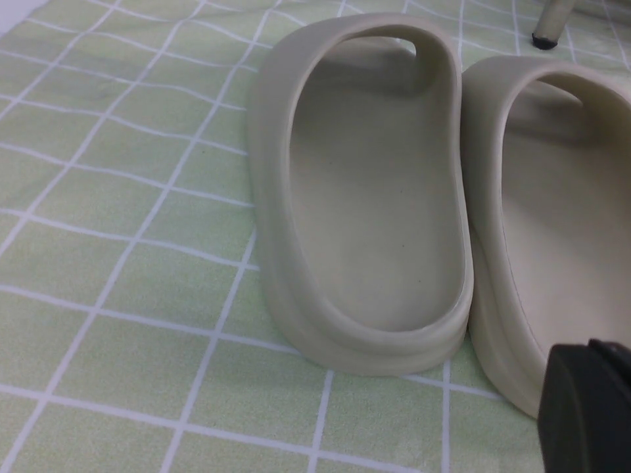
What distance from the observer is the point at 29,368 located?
0.221 metres

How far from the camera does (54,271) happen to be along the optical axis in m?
0.253

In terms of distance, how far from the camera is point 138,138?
1.050ft

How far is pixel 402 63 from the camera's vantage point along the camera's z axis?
0.360m

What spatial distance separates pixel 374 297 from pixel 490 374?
0.185ft

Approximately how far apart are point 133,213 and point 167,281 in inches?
1.74

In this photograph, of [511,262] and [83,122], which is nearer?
[511,262]

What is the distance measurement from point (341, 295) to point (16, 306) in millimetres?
126

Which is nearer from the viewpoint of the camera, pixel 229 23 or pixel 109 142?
pixel 109 142

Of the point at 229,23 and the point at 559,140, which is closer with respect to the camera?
the point at 559,140

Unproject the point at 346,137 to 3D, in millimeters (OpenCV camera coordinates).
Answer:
(17, -54, 322)

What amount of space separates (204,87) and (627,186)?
24.2 centimetres

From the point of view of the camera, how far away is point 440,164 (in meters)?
0.283

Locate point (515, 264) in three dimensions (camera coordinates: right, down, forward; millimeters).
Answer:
(91, 13, 263)

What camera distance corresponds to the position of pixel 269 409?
0.724 feet

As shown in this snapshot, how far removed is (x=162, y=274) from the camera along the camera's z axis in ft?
0.849

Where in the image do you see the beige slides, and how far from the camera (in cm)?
(458,197), 26.2 cm

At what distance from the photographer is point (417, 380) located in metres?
0.238
